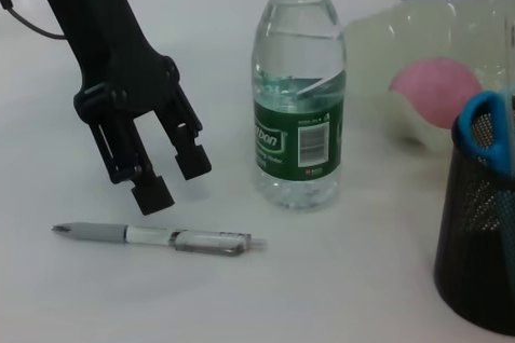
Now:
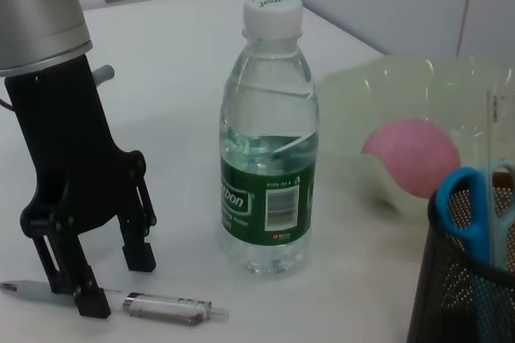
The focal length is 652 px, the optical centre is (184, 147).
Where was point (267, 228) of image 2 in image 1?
[300, 164]
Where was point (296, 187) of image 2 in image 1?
[326, 123]
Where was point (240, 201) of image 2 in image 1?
[273, 140]
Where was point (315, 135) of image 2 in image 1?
[343, 73]
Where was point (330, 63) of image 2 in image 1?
[354, 12]
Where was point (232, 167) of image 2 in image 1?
[265, 108]
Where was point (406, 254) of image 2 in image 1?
[433, 185]
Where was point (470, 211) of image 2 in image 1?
[492, 134]
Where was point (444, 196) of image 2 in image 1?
[467, 119]
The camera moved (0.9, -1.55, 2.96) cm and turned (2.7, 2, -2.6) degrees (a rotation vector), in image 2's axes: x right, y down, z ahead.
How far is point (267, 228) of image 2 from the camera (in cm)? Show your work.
Same point in image 1: (300, 164)
Lens distortion: small
With the camera's turn undone = (300, 164) rotated by (-2.7, -2, 2.6) degrees = (275, 199)
Parallax in y = 199 - 228 = -29 px
Pixels from centre = 199 - 147 = 52 px
Depth = (focal length · move down - pixels from centre · move ahead) / parallax = (652 · (-1.55) - 52 · 2.96) / (-29) = (-1010.6 - 153.92) / (-29) = -1164.52 / (-29) = 40.2 cm
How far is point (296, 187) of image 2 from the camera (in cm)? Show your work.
Same point in image 1: (326, 123)
Lens distortion: small
With the camera's turn undone = (326, 123) rotated by (-2.7, -2, 2.6) degrees = (303, 160)
Parallax in y = 160 - 187 = -27 px
Pixels from centre = 160 - 147 = 13 px
Depth = (focal length · move down - pixels from centre · move ahead) / parallax = (652 · (-1.55) - 13 · 2.96) / (-27) = (-1010.6 - 38.48) / (-27) = -1049.08 / (-27) = 38.9 cm
